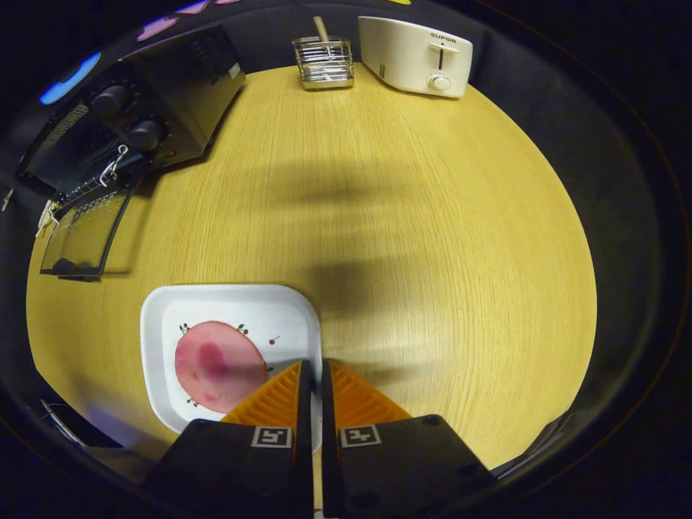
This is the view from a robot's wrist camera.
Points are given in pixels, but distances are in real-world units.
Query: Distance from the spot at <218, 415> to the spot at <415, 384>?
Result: Best guess: 0.16 metres.
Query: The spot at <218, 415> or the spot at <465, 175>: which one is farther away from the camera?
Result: The spot at <465, 175> is deeper.
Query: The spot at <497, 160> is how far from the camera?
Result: 0.20 metres from the camera.
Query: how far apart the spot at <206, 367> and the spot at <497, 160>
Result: I'd say 0.37 metres.
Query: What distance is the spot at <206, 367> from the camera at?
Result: Its depth is about 0.14 metres.
